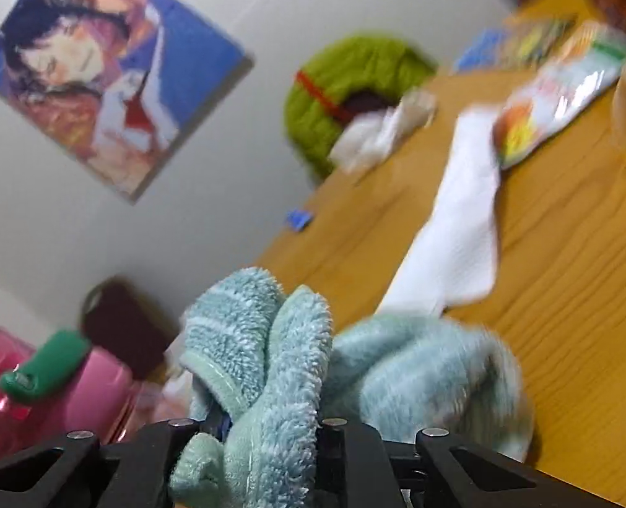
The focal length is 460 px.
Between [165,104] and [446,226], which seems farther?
[165,104]

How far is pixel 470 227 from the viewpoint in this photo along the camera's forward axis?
28.8 cm

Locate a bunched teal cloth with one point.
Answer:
(270, 365)

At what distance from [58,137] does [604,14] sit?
6.260ft

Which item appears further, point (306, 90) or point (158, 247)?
point (158, 247)

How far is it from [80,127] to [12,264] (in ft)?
2.521

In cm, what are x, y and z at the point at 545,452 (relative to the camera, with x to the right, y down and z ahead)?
(9.4, 7.4, 15.4)

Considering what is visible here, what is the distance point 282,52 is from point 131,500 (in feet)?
5.620

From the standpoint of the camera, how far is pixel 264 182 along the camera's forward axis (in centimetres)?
176.3

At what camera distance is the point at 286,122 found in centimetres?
153.5

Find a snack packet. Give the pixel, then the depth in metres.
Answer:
(555,93), 0.318 metres

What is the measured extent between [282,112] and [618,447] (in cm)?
166.0

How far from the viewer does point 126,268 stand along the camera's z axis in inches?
74.36

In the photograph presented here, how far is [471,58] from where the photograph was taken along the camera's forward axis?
574 mm

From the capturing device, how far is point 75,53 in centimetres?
154.6

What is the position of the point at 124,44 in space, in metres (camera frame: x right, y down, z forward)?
(-0.690, -0.827, 1.542)

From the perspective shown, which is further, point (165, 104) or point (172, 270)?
point (172, 270)

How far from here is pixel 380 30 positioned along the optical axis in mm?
1560

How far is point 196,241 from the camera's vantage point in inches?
72.73
